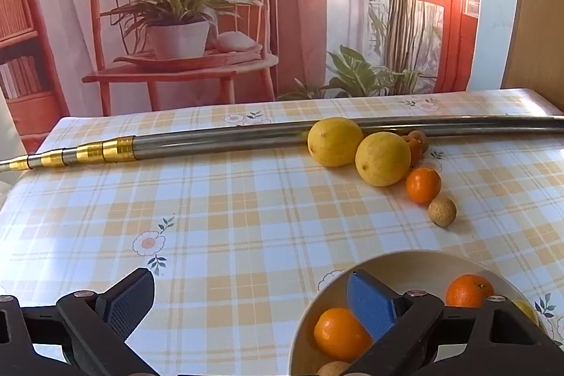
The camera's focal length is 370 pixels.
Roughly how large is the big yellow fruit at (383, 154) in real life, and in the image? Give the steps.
True size ≈ 5.5 cm
Edge pixels: (383, 132), (383, 186)
Size in pixels = 186 − 132 = 54 px
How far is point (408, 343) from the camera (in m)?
0.071
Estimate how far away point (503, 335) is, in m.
0.075
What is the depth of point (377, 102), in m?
0.534
